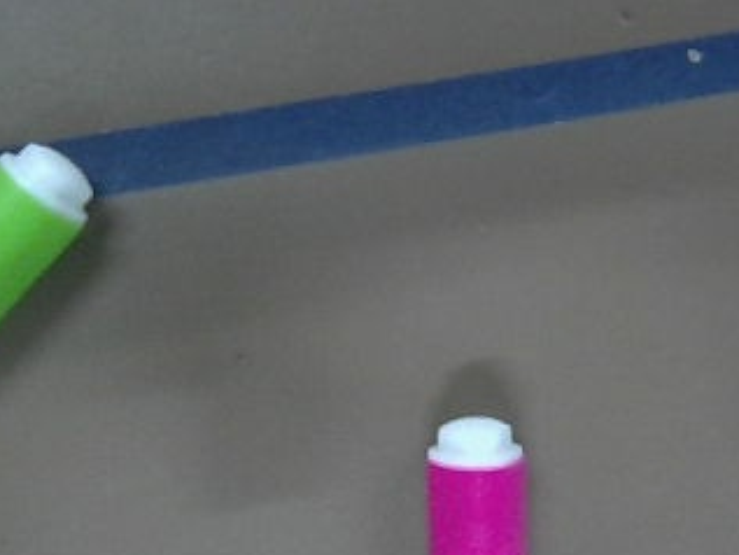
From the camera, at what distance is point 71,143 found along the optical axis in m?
0.18

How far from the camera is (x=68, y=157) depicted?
177 mm

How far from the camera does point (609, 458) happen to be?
18.0 centimetres

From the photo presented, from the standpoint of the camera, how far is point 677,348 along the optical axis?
0.18 m

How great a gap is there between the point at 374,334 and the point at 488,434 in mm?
25

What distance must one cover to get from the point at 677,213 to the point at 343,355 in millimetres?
61

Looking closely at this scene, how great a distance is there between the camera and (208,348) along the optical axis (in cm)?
17.9

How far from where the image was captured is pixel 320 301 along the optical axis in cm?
17.9

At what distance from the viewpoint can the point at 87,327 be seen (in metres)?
0.18

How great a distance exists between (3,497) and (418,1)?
0.10 m

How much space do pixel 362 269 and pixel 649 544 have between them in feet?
0.22

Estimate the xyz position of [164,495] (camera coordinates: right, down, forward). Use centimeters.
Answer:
(-3.3, 3.5, 17.9)

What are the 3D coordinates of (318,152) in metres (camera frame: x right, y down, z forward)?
(-0.008, -0.020, 0.178)

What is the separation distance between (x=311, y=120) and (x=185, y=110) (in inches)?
0.79

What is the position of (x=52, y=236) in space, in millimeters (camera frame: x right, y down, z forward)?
(-47, -6, 167)

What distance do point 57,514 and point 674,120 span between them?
0.393ft

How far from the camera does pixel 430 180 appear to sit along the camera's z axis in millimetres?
178

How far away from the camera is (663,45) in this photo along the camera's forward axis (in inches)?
7.02
